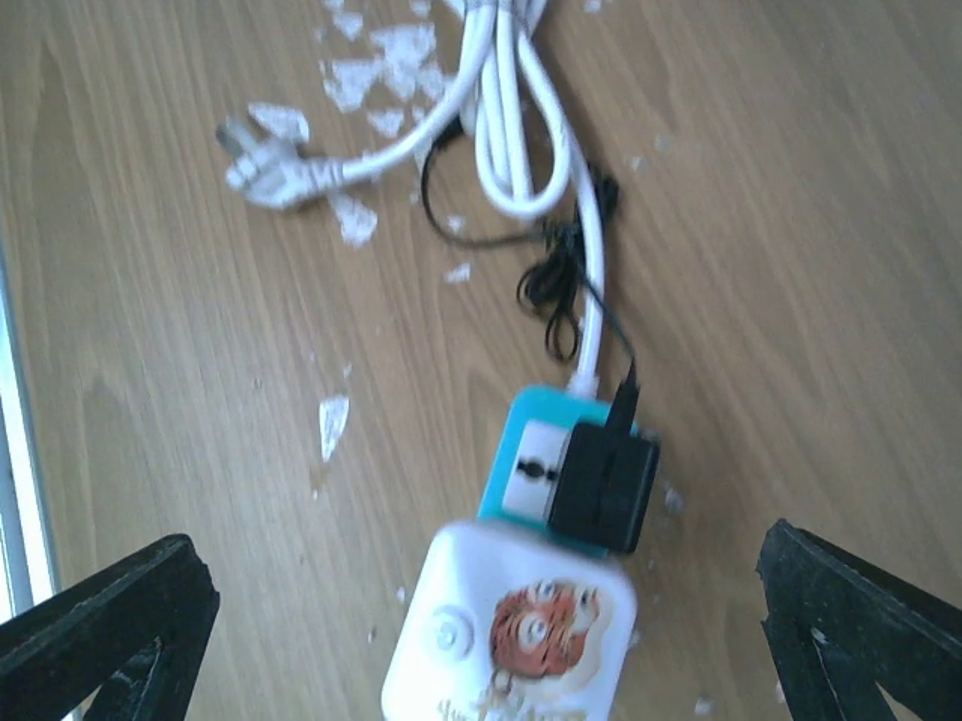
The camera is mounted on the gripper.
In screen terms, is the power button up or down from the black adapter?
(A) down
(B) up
A
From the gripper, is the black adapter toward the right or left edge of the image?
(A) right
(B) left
A
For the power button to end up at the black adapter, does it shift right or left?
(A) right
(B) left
A
